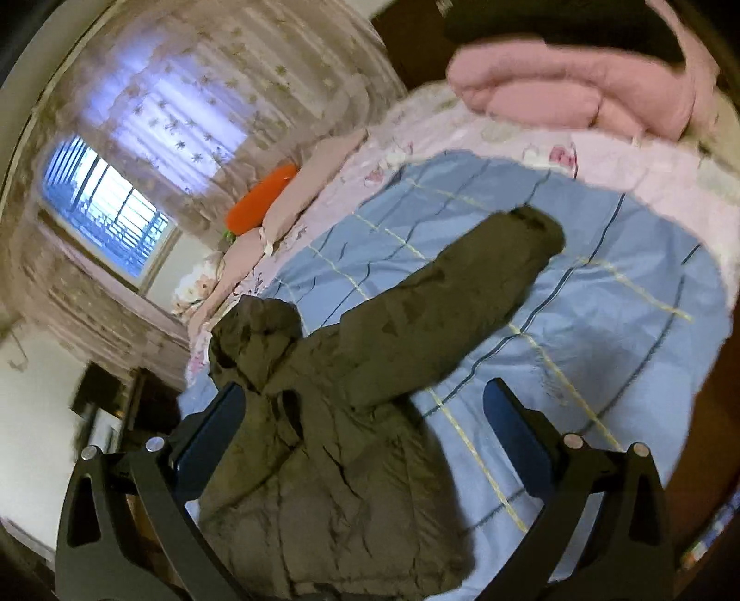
sensor-to-spot at pixel [155, 355] distance: 153.2cm
foreground pick, the spot at pixel [244, 187] vs the spot at pixel [576, 384]: the spot at pixel [576, 384]
3D distance between the spot at pixel [431, 92] and the spot at pixel [576, 384]: 143.0cm
the spot at pixel [575, 430] observed depth: 21.4cm
depth at the spot at pixel [382, 73]: 129.9cm
the spot at pixel [205, 512] observed depth: 43.2cm
camera range to the spot at pixel [431, 92]: 111.5cm
